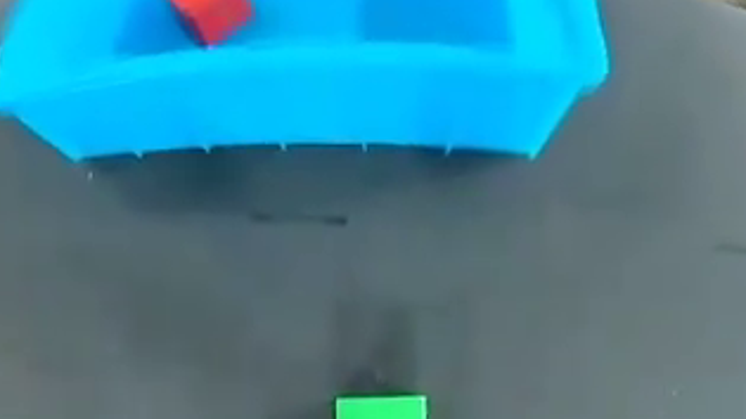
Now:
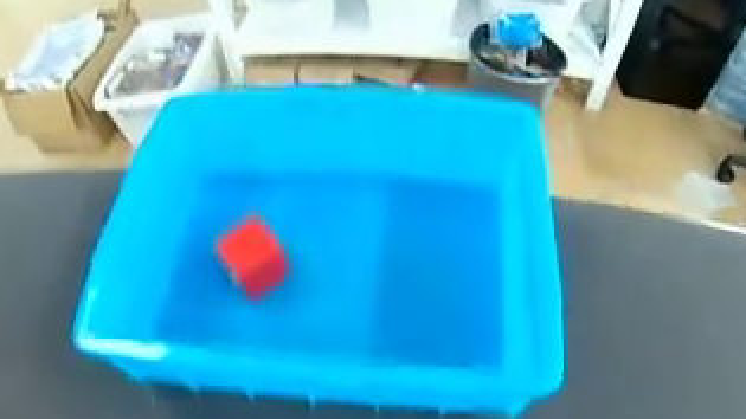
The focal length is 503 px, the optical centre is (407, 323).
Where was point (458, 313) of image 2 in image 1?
[457, 45]
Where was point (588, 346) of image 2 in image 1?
[612, 91]
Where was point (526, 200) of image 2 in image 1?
out of view
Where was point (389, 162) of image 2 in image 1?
out of view
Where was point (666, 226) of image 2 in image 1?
out of view
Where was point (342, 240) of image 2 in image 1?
out of view
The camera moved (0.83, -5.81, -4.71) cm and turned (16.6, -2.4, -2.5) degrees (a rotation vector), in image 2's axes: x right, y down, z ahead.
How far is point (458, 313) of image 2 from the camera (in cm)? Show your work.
Same point in image 1: (457, 45)
Lens distortion: too large to triangulate
Depth by eye ≈ 28.1 cm
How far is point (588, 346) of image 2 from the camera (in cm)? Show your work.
Same point in image 1: (612, 91)
Lens distortion: too large to triangulate
Depth by eye ≈ 27.8 cm
